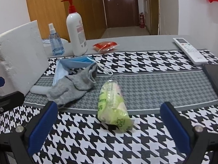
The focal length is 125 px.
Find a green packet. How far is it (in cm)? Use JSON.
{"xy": [113, 107], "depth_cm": 16.7}
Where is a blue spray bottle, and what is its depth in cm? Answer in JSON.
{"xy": [55, 41], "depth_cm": 43.8}
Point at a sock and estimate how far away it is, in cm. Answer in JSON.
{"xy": [76, 87], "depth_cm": 25.8}
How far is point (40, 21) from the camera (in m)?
1.411
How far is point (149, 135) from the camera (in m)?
0.152
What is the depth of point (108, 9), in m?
3.558
